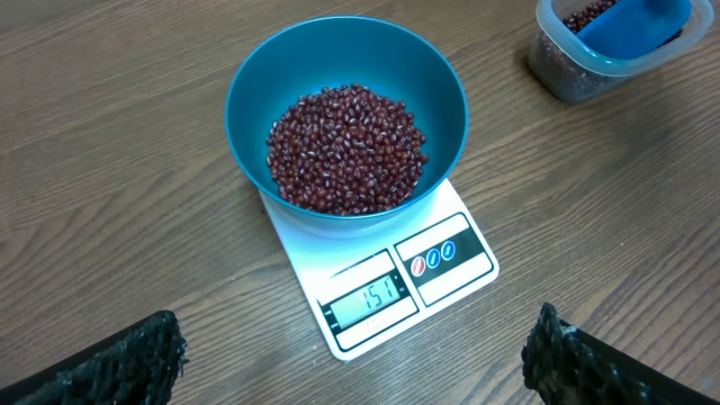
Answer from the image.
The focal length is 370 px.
For the fingertips to be even with the display at (378, 294), the arm must advance 15.6 cm.
Aligning the claw with the blue scoop at (638, 23) in the gripper frame takes 25.5 cm right and 7.5 cm up.
Measured from the fingertips in the gripper frame, the bowl at (335, 51) lies 2.1 cm left, 5.2 cm up and 25.6 cm forward.
